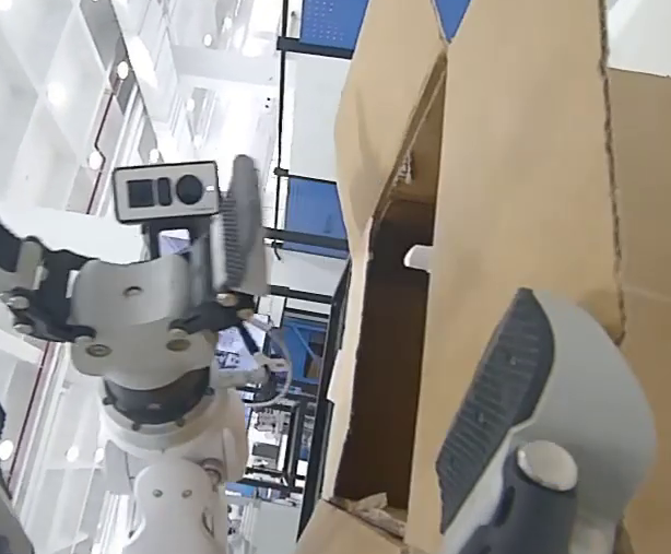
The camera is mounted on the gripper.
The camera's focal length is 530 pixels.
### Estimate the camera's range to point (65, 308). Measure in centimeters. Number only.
22.8

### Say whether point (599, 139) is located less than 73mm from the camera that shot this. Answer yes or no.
no

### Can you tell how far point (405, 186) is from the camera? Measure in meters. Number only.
0.403

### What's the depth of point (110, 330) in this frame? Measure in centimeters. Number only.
23.2

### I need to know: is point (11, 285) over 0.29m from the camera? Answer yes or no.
no

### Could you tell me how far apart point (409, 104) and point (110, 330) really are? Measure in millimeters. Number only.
225

